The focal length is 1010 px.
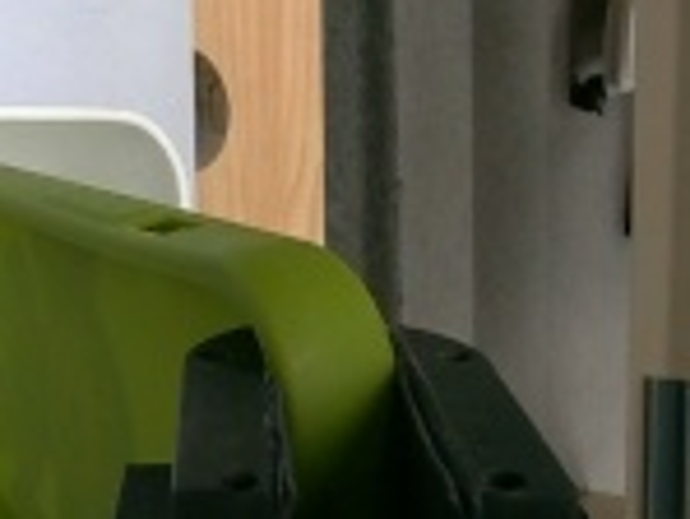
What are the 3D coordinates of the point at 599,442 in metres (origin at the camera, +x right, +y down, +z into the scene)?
(0.512, 0.375, 2.083)

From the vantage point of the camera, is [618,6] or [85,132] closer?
[85,132]

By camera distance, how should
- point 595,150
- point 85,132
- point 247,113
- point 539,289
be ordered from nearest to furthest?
point 85,132 < point 247,113 < point 539,289 < point 595,150

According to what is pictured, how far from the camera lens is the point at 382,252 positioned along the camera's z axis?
1.521 metres

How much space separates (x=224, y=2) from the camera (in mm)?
419

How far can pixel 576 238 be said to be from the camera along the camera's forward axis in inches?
78.16

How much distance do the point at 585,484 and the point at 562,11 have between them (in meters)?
0.909

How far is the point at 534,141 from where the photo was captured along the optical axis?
73.01 inches

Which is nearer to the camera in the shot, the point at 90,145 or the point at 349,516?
the point at 349,516

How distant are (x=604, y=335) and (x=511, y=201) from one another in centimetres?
44.3

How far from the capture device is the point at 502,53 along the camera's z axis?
176.7cm

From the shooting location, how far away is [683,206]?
135.5 cm

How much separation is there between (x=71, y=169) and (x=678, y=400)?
122.6 centimetres

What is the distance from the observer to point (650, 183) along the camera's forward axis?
1380mm

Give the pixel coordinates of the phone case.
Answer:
(71,373)

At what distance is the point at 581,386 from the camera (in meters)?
2.016

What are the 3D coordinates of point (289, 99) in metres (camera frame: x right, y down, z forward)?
(-0.026, -0.069, 0.451)

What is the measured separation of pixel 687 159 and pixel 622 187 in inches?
30.89
